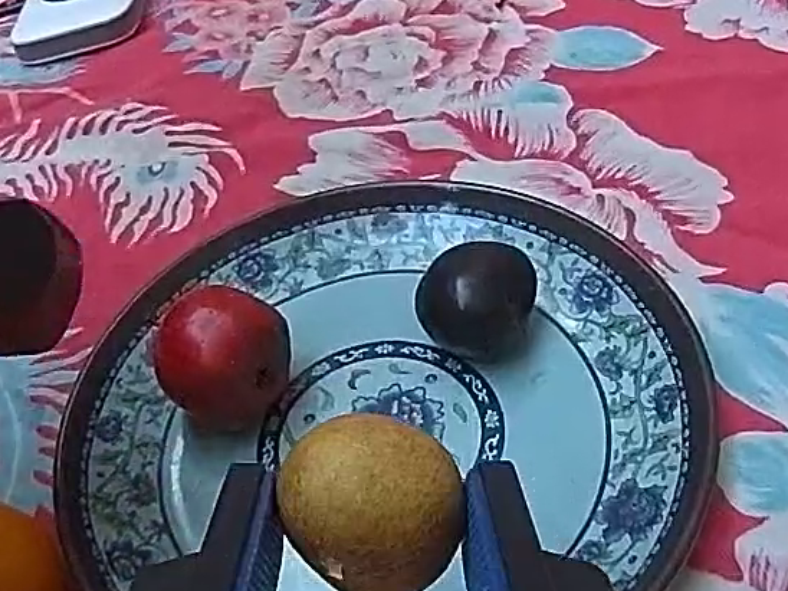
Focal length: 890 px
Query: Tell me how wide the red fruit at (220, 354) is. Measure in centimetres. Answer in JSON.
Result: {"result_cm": 3.2}
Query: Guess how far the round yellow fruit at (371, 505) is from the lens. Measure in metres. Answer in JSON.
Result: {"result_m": 0.113}
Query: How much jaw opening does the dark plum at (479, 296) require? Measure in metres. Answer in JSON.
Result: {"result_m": 0.026}
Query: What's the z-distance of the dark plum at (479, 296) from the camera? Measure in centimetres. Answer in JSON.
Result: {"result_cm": 19.8}
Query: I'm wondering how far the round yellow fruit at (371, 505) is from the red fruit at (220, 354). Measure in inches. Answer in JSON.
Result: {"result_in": 3.3}
